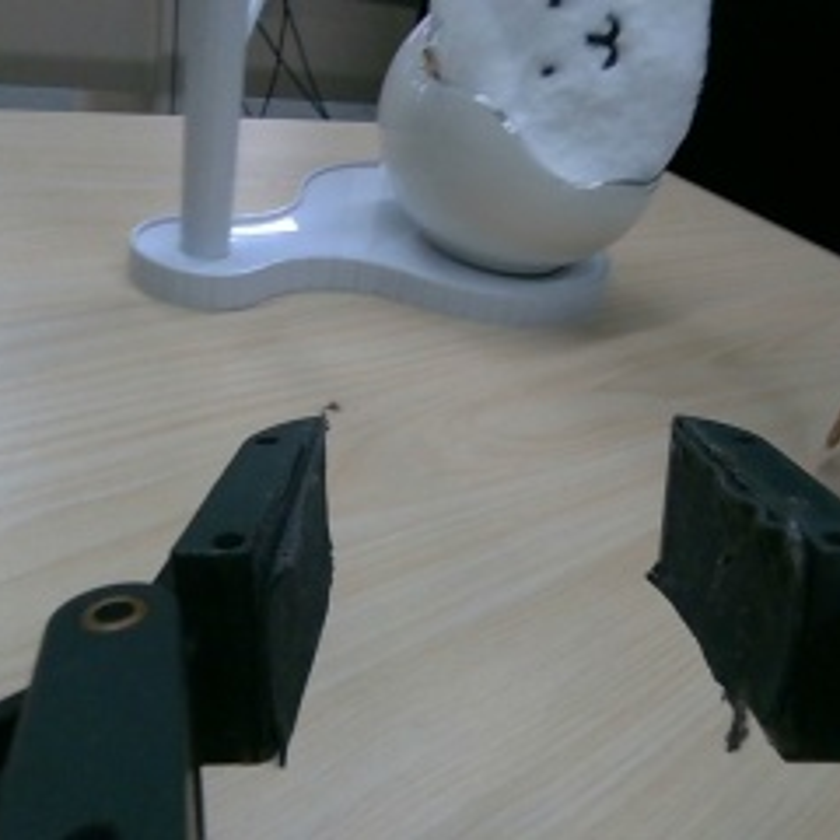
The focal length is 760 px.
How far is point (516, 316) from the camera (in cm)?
34.7
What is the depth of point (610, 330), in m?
0.369
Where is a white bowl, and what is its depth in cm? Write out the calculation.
Pixel: (523, 222)
Edges: (381, 99), (600, 250)
Apparent size = sqrt((600 - 381)**2 + (250 - 99)**2) = 266 px
True size ~ 11.8 cm
Depth = focal length * true size / apparent size = 760 * 11.8 / 266 = 33.7 cm
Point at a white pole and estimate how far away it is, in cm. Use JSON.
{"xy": [208, 89], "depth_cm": 26.9}
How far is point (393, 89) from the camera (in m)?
0.330
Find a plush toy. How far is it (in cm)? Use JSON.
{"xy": [589, 64], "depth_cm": 33.0}
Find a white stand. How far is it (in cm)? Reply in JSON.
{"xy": [337, 243], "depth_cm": 34.3}
